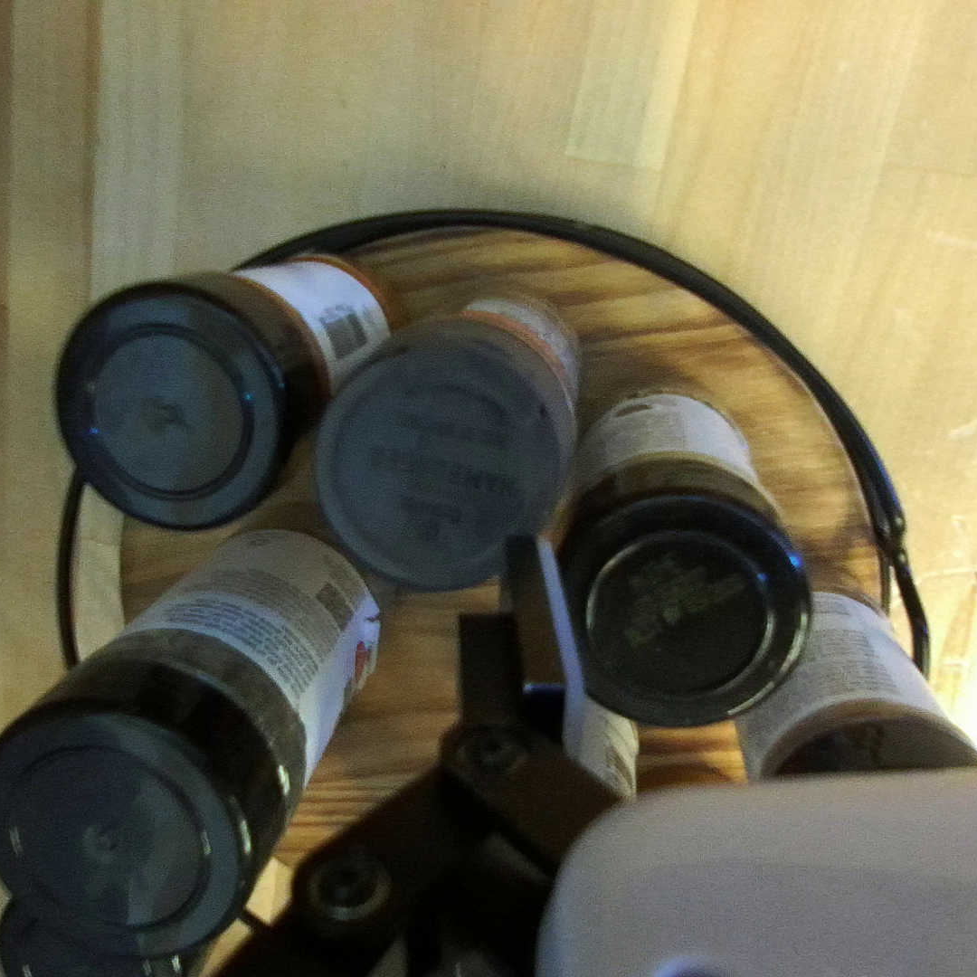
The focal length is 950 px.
Should a rope on the round wooden tray at (656, 337) be pulled rightwards to centre it in the frame?
No
Pulling the labelled spice jar at (209, 357) toward the side edge of the photo it's farthest from: right or left?
Right
If this photo were printed on thin paper and viewed from the back against a light, which side would the labelled spice jar at (209, 357) be on, left or right?
Right
